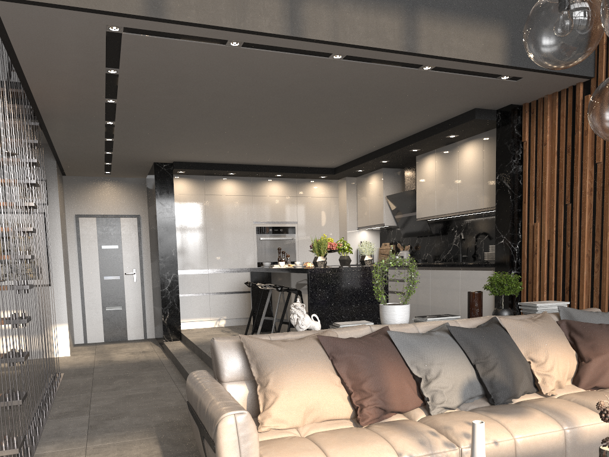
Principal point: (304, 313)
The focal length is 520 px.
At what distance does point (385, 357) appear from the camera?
286cm

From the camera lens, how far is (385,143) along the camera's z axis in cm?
642

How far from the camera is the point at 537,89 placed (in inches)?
177

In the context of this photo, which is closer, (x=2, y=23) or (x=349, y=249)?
(x=2, y=23)

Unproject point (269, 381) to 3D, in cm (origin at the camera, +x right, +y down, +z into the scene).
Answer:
(-18, 35, 266)

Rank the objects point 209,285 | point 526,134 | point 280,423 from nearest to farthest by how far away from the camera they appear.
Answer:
1. point 280,423
2. point 526,134
3. point 209,285

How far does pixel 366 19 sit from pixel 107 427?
346 cm

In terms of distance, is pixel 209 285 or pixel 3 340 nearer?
pixel 3 340

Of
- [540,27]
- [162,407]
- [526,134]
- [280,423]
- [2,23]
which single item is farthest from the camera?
[526,134]

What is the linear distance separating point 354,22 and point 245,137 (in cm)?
267

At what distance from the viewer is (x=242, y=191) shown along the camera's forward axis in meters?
8.05

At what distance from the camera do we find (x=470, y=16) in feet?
12.3

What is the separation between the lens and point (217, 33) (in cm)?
323

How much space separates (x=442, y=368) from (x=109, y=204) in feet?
23.0

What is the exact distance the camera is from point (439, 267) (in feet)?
20.2

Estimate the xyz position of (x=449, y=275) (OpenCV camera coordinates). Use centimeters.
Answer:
(167, -43, 598)

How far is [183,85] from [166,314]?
3.92 meters

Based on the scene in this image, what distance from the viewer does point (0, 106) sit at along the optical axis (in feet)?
10.7

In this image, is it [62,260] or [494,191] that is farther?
[62,260]

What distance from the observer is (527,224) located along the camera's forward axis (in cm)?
500

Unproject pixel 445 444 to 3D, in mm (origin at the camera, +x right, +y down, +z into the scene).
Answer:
(664, 615, 2447)

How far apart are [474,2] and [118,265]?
652 cm

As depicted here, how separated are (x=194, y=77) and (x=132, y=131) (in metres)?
1.86
